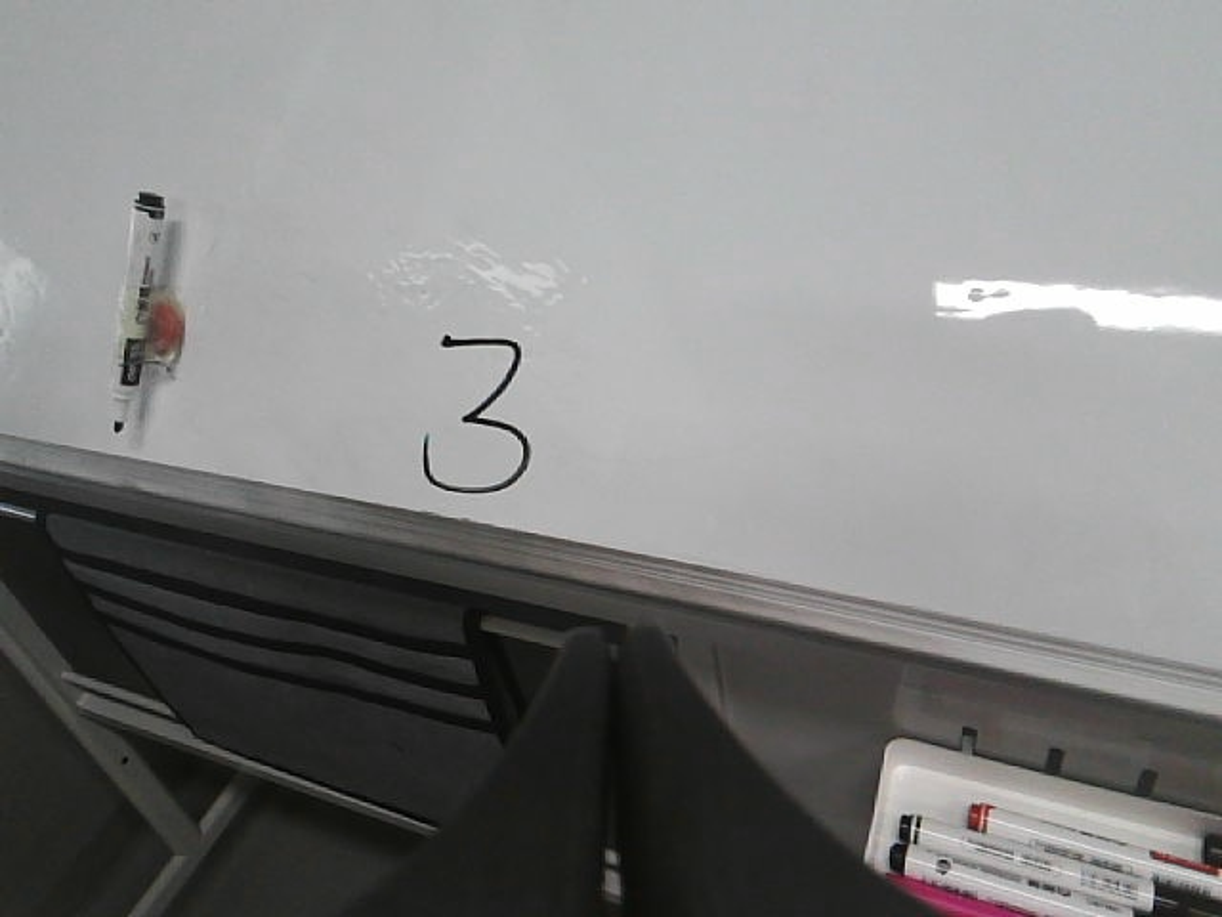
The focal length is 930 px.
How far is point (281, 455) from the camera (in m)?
0.512
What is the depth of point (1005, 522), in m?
0.369
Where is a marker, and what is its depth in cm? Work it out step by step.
Position in the image: (146, 237)
Endpoints: (119, 433), (153, 193)
Size in pixels = √((153 − 119)² + (433 − 193)²) = 242 px
Actual size ≈ 14.3 cm
Depth = focal length × actual size / size in pixels = 930 × 14.3 / 242 = 55.0 cm
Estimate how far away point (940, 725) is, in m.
0.479
